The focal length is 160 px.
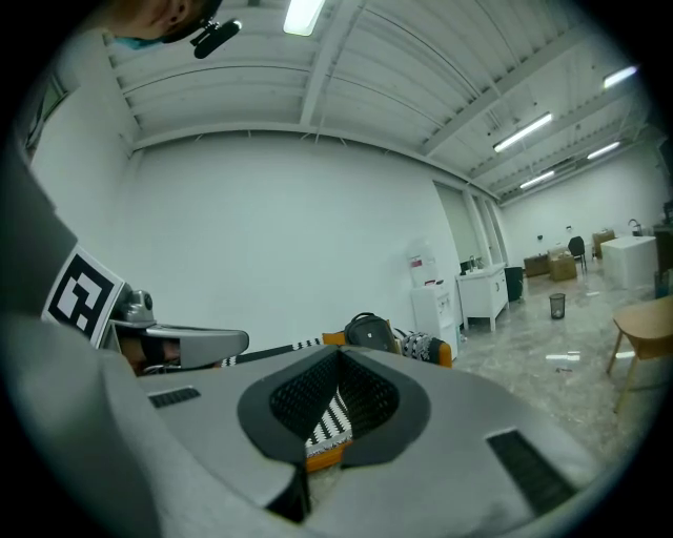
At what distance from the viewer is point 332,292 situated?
4.338 feet

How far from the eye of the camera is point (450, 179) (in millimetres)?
2585

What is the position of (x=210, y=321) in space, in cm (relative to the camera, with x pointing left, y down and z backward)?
(93.3, 38.9, -95.4)

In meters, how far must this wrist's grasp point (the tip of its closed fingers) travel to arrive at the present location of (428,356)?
1.100

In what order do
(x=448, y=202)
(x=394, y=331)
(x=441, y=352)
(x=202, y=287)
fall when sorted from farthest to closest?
1. (x=448, y=202)
2. (x=394, y=331)
3. (x=202, y=287)
4. (x=441, y=352)

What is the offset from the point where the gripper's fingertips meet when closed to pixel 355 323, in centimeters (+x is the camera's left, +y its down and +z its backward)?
(-11.4, 27.1, -79.8)

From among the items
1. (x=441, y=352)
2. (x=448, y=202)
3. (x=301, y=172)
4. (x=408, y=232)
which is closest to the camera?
(x=441, y=352)

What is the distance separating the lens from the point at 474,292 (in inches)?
69.03

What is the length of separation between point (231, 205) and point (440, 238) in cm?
248.9

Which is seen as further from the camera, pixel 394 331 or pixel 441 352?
pixel 394 331

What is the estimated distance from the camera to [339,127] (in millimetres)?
1465

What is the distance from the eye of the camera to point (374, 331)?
89.1 cm

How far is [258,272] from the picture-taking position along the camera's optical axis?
1142 millimetres

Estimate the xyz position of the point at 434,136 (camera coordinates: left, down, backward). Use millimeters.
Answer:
(-1428, -1951, -1718)

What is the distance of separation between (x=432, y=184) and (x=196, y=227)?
124.44 inches

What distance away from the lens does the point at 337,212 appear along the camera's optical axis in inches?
57.95

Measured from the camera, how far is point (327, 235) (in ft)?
4.580

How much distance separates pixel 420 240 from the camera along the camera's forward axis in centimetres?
147.3

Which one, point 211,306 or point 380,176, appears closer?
point 211,306

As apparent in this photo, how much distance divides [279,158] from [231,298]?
1.397m

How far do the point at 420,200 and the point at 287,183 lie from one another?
69.16 inches

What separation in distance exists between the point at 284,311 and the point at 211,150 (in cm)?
174.5

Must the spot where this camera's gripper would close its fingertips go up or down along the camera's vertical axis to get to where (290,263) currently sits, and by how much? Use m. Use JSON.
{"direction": "up", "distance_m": 0.093}

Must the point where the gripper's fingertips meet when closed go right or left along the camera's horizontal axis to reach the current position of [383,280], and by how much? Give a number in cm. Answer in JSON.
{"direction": "right", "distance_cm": 45.2}

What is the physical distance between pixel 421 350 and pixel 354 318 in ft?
1.678

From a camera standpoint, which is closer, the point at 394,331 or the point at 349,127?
the point at 394,331

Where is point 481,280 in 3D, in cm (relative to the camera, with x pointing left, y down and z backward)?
(-187.6, 15.5, -166.5)
